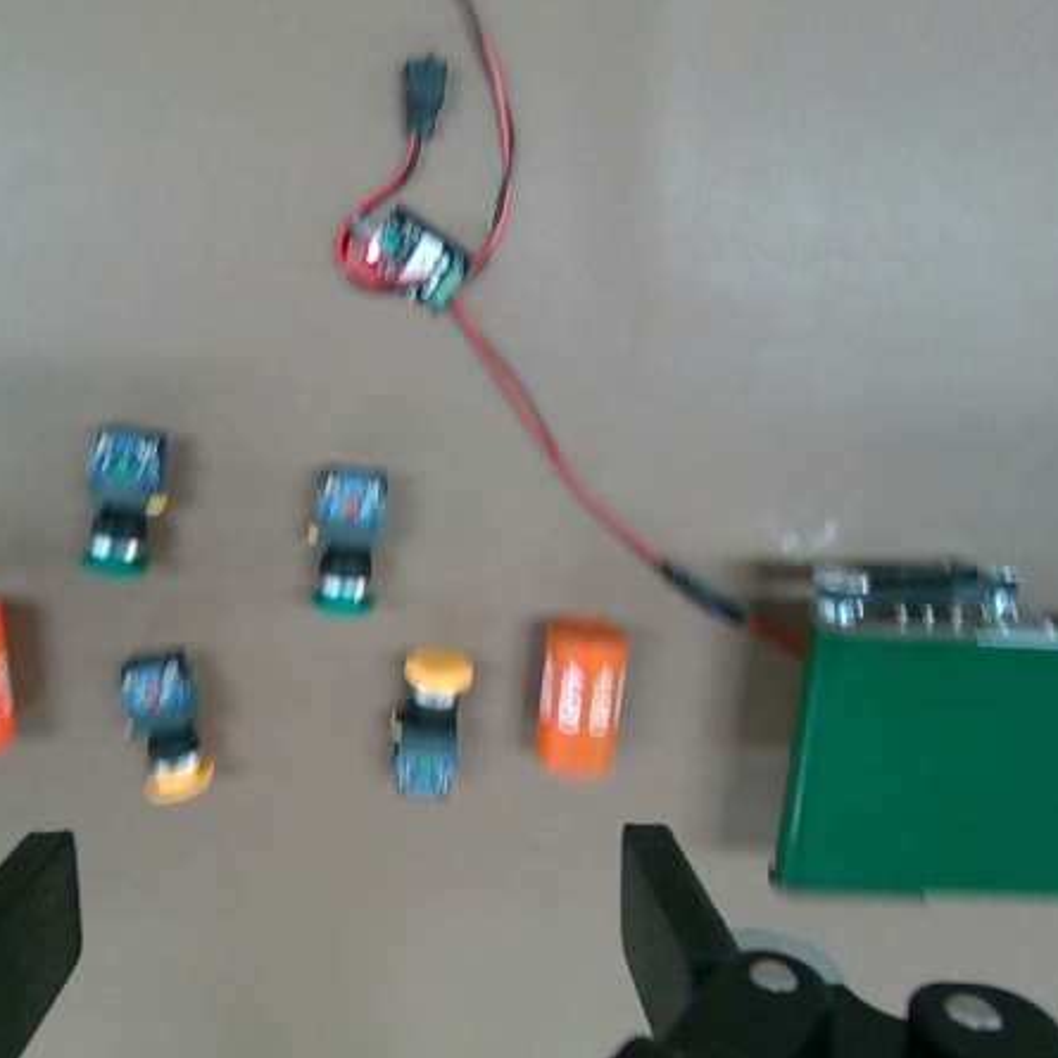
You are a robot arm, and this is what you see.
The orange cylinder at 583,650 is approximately 4.4 cm in width.
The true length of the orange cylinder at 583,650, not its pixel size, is 9.0 cm.
